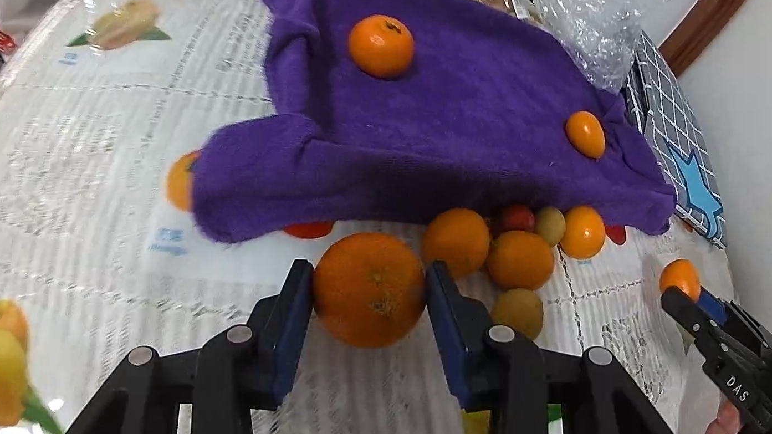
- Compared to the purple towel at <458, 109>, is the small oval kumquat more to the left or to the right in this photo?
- right
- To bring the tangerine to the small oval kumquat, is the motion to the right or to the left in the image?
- right
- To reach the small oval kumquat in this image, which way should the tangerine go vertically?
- down
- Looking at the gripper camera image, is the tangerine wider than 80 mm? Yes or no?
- no
